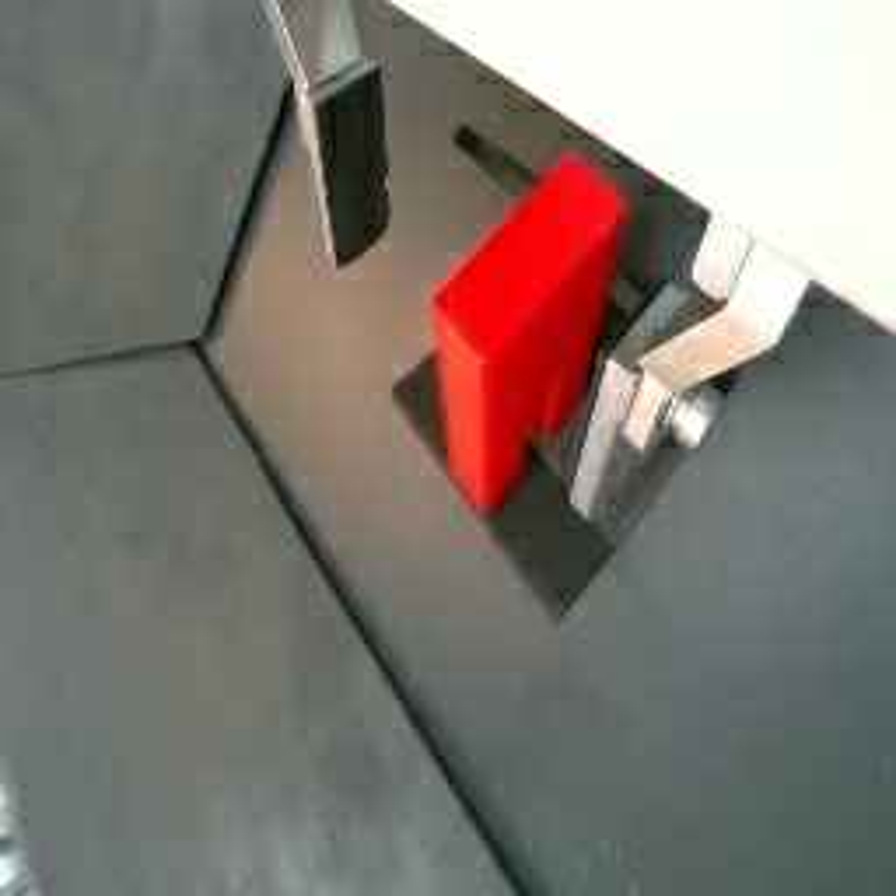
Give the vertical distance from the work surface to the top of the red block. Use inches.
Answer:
4.9in
